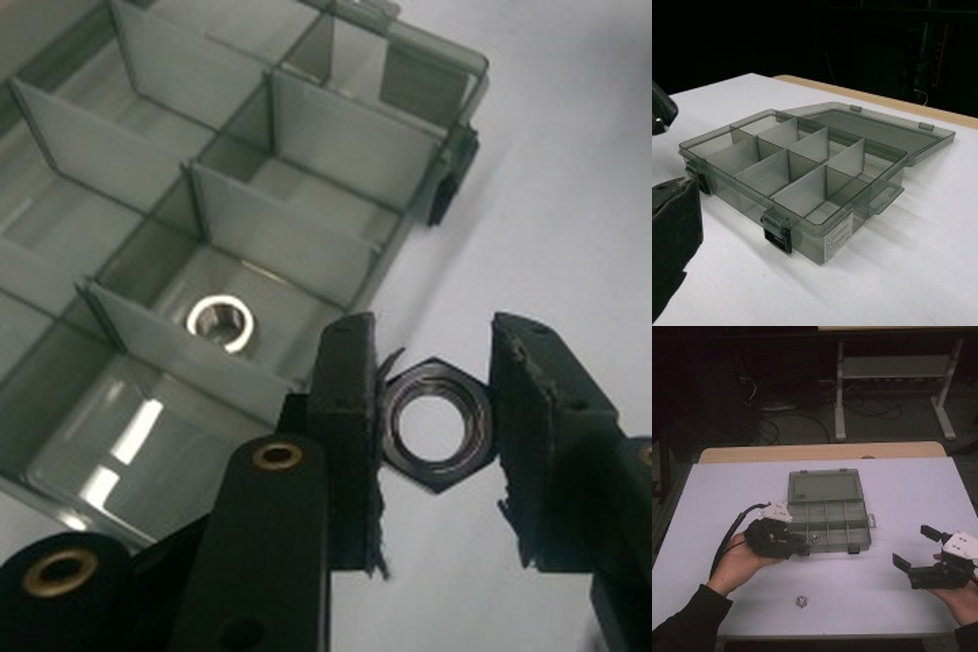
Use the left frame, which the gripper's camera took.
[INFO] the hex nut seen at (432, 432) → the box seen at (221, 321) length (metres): 0.08
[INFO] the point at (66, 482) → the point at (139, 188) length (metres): 0.10
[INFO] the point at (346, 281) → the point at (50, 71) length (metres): 0.12
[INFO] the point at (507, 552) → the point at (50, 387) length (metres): 0.14
